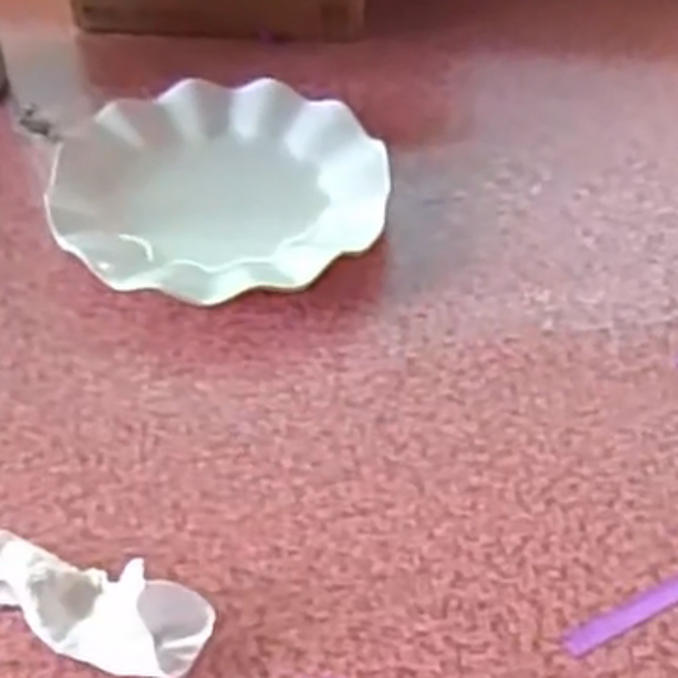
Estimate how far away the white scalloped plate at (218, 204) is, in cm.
62.5
